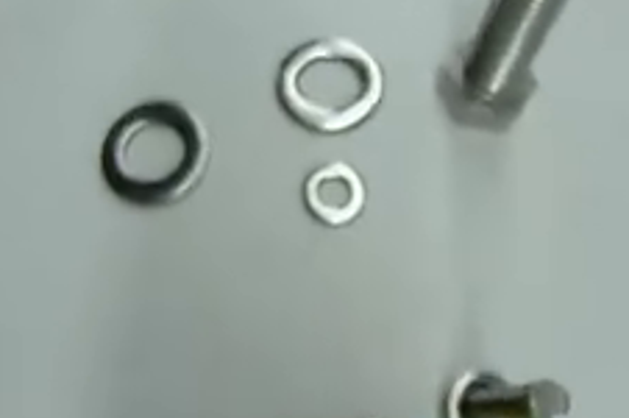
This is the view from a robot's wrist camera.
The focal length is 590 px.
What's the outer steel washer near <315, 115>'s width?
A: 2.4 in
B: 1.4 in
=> B
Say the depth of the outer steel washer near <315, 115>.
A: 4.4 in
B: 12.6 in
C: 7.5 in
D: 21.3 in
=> C
